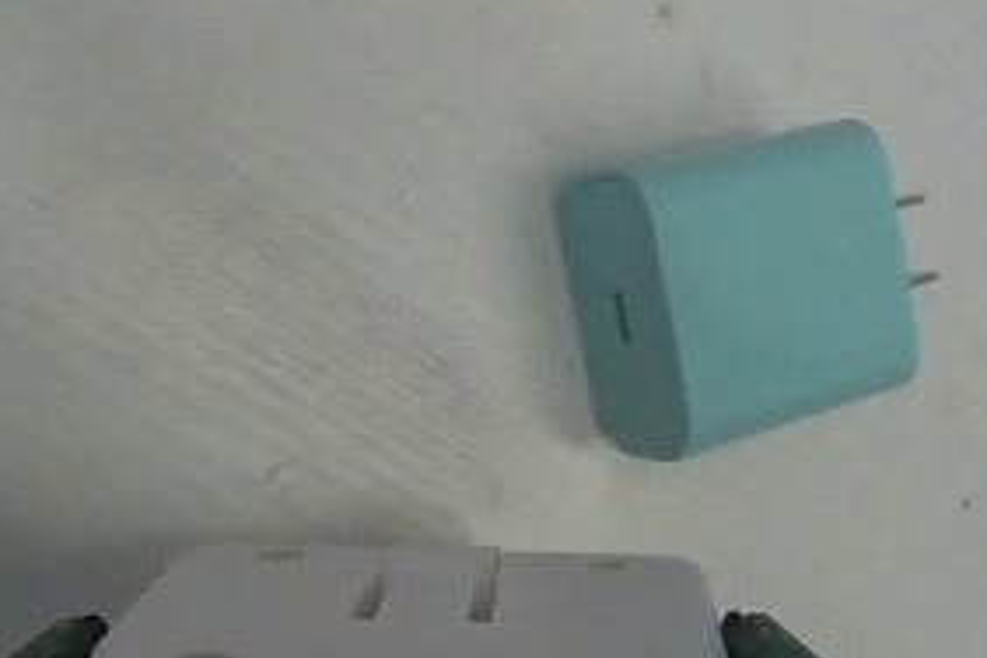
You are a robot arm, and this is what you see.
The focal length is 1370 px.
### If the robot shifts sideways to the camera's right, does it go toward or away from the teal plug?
toward

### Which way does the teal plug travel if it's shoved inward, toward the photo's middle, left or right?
left

